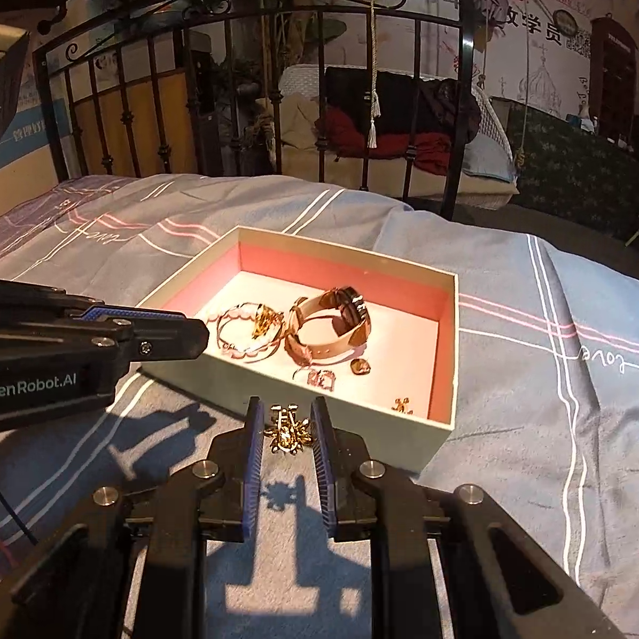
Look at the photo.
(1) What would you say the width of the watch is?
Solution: Around 6.1 cm
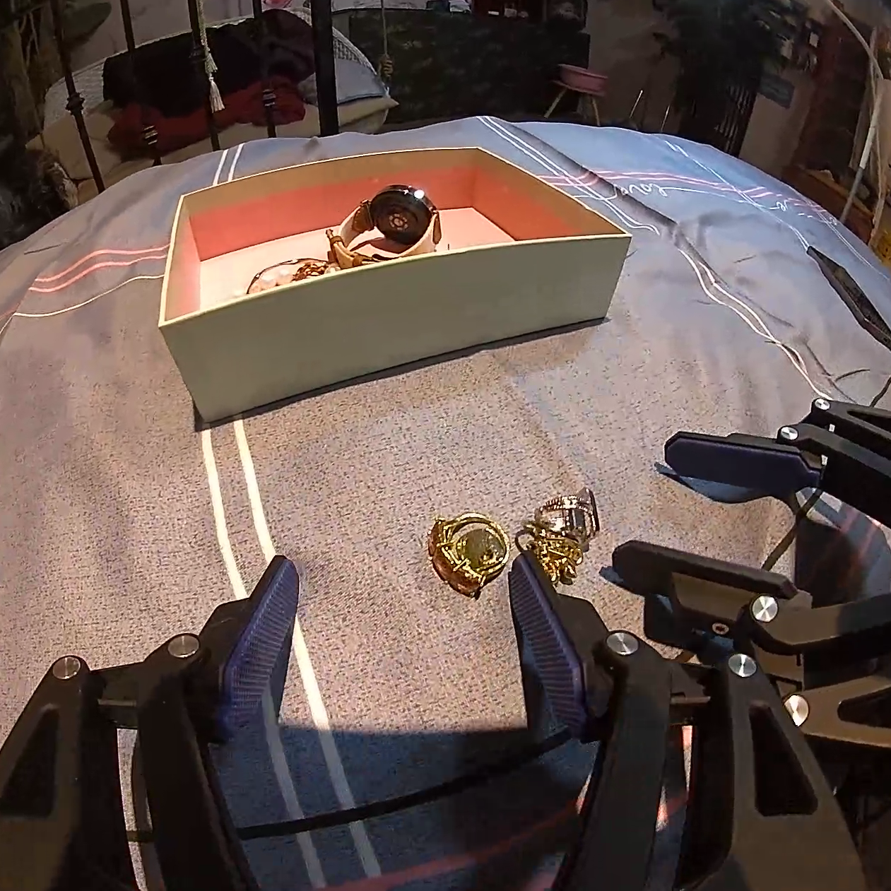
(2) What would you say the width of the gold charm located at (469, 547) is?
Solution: Around 2.4 cm
